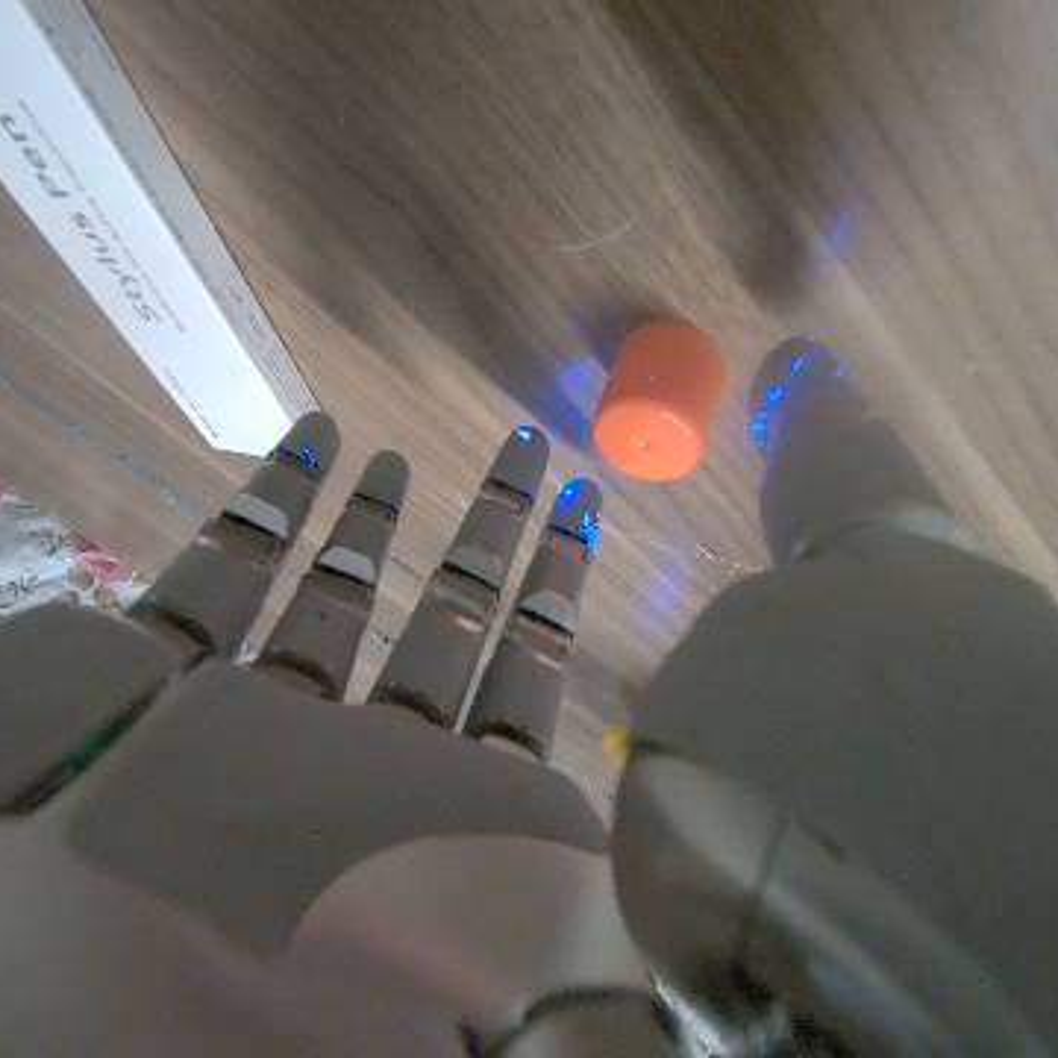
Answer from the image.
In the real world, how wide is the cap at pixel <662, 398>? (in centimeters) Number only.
2.5
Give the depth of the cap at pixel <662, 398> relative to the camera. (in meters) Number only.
0.142
